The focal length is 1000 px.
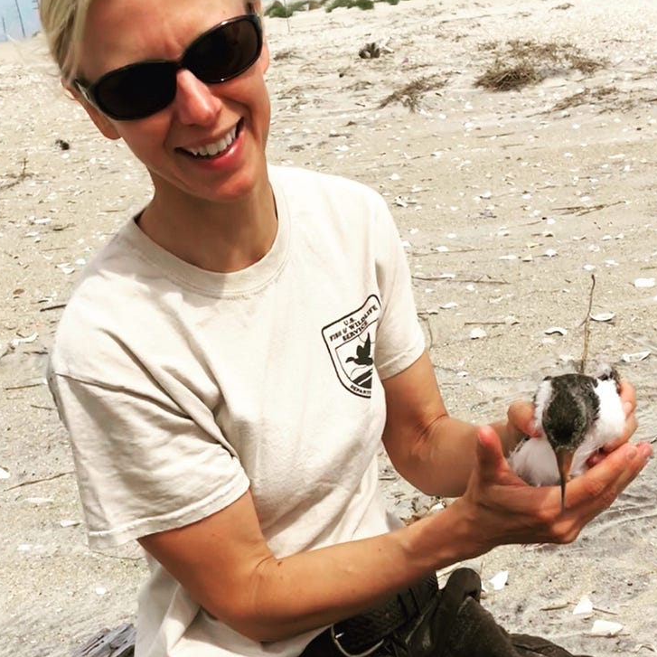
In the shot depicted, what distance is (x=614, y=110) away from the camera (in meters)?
10.4

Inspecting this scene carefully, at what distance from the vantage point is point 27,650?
3595 millimetres

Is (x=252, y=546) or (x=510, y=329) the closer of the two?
(x=252, y=546)

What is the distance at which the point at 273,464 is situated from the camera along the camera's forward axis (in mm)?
2096

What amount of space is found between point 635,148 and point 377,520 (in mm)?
7627

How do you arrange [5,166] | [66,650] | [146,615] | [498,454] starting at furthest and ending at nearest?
[5,166]
[66,650]
[146,615]
[498,454]

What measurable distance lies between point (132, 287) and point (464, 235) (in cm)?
574

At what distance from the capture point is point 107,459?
1.97m

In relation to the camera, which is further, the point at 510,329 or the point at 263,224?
the point at 510,329

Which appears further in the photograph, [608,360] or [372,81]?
[372,81]

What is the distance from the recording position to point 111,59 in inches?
77.6

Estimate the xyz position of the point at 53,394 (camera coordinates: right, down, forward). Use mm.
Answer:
(-550, 132, 2011)

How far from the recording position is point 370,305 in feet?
7.76

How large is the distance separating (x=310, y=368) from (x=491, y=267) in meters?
4.81

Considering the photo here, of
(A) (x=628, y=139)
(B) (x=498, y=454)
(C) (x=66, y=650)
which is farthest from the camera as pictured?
(A) (x=628, y=139)

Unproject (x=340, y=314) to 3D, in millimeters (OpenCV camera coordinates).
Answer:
(27, -30, 2258)

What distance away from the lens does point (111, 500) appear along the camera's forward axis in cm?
197

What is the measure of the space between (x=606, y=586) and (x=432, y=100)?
9.13 m

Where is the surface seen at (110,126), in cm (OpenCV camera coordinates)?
(-46, -43, 212)

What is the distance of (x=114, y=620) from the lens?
369 cm

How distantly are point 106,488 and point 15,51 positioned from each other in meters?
1.11

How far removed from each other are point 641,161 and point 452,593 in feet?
23.6

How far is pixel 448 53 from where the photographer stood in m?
14.2
